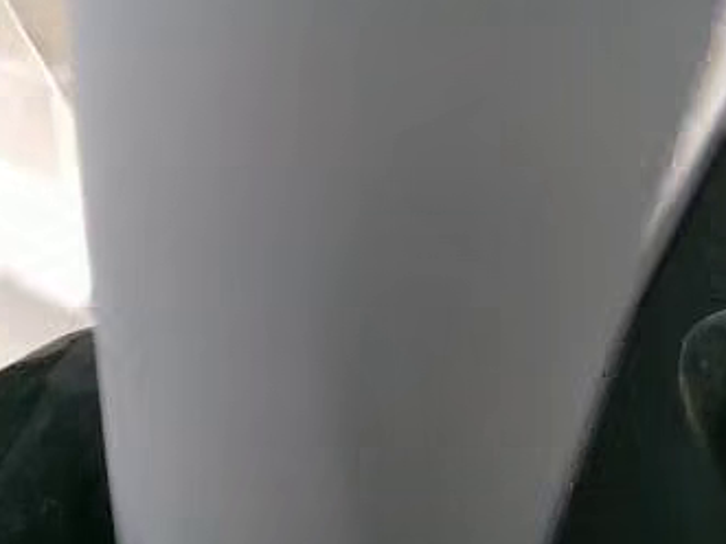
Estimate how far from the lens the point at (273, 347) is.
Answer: ~5.4cm.
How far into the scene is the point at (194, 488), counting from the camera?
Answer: ~6.1cm.
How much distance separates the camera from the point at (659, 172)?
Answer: ~6.2cm.
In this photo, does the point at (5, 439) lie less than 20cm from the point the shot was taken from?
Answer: Yes.
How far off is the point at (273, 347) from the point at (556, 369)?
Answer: ~2.0cm.
